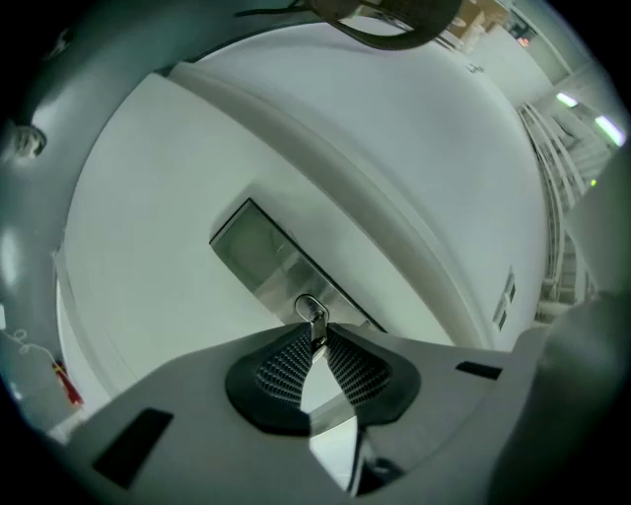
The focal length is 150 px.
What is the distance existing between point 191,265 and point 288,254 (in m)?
0.12

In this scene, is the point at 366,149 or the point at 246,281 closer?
the point at 246,281

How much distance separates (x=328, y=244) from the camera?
0.15m

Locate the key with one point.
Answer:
(314, 321)

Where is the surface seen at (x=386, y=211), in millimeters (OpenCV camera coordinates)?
(102, -56, 201)

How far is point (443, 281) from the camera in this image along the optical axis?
0.21 metres

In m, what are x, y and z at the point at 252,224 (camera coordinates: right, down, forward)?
(-0.065, -0.026, 0.144)

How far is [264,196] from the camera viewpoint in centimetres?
14.7

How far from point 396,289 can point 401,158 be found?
0.826ft

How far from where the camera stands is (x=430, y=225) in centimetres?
22.6

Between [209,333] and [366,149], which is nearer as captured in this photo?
[209,333]

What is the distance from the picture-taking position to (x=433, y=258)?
209 mm

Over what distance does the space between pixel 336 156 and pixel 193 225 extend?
0.708 ft

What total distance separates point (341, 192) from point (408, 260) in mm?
134

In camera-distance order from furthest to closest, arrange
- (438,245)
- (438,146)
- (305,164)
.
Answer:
(438,146) > (438,245) > (305,164)

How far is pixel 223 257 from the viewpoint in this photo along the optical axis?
0.14 metres

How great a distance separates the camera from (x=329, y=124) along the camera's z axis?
0.692 feet

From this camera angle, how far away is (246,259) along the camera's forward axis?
0.14 metres
